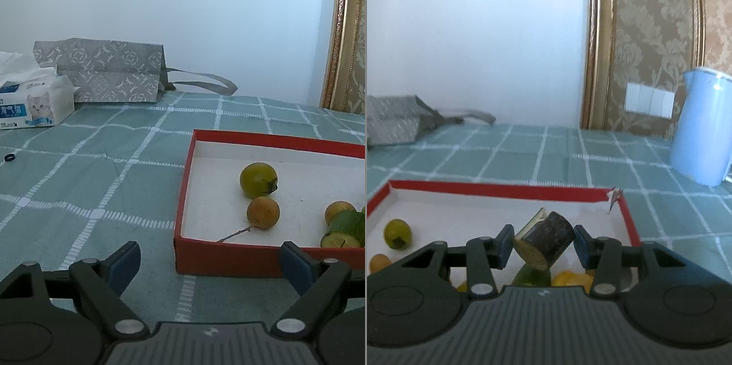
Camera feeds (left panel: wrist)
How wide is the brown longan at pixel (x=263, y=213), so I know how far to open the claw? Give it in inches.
around 1.1 inches
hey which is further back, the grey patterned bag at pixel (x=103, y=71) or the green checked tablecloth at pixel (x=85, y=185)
the grey patterned bag
